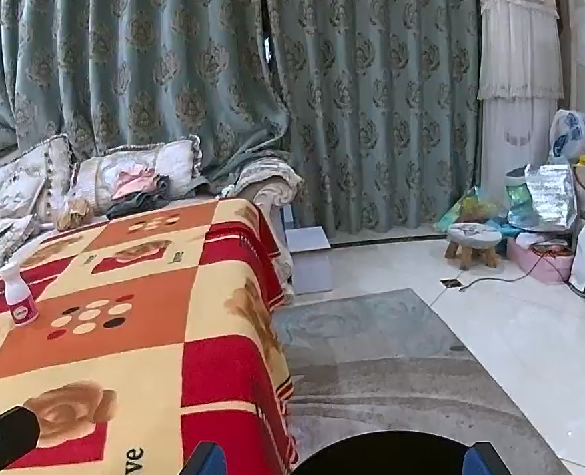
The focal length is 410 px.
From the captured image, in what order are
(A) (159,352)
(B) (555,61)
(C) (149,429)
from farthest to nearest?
1. (B) (555,61)
2. (A) (159,352)
3. (C) (149,429)

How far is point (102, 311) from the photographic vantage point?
577mm

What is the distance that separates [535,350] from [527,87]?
1444 mm

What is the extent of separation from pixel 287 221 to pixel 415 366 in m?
1.204

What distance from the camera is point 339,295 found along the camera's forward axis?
62.71 inches

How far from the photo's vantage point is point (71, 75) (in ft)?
5.887

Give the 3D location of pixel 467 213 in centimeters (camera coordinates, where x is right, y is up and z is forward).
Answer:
(87.4, 15.2, 197.1)

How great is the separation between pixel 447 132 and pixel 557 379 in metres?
1.580

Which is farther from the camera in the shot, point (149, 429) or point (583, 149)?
point (583, 149)

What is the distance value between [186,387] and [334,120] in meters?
1.913

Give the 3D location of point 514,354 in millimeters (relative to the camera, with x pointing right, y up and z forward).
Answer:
(688, -336, 1106)

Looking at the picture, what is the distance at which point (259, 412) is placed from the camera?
1.184ft

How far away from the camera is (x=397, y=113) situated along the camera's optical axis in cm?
213.5

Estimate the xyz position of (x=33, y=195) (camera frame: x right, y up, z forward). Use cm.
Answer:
(-122.6, 27.7, 169.3)

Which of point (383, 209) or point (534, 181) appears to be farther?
point (383, 209)

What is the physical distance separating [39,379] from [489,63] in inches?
91.84

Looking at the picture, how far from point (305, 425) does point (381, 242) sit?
4.520 feet

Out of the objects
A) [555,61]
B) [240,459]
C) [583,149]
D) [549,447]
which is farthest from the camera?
[555,61]

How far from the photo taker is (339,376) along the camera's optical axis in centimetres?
109.7

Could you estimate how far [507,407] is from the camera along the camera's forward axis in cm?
89.2

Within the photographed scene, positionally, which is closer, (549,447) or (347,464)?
(347,464)

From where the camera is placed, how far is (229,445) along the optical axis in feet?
1.002

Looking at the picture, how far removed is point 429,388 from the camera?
1.007 meters
